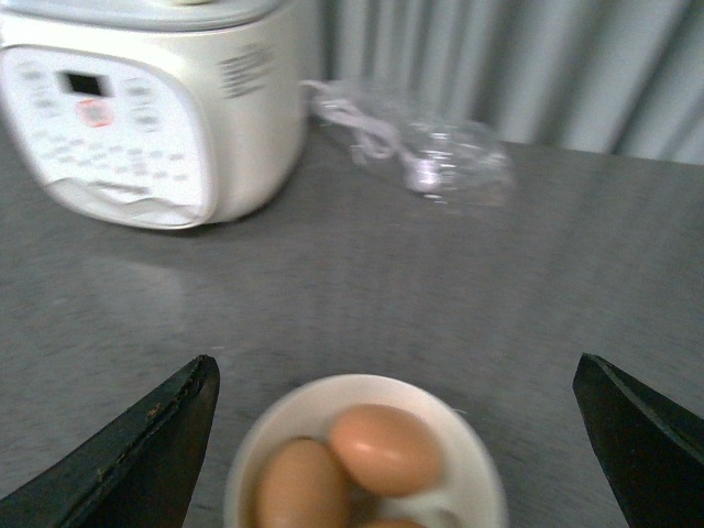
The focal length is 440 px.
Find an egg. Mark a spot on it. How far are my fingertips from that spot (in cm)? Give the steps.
Where the fingertips would meet: pixel (387, 368), depth ≈ 10.0 cm
Egg: pixel (389, 451), depth ≈ 20.8 cm
Ahead = object depth − fingertip depth = 20.8 − 10.0 = 10.8 cm
Right of the fingertips ≈ 1.0 cm
Down from the fingertips ≈ 6.4 cm
Distance = √(ahead² + right² + down²) = √(10.8² + 1.0² + 6.4²) = 12.6 cm
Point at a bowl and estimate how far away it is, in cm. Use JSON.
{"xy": [468, 499], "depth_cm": 20.4}
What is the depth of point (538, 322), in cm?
33.1
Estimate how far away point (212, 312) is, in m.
0.317
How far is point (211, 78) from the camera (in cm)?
28.4
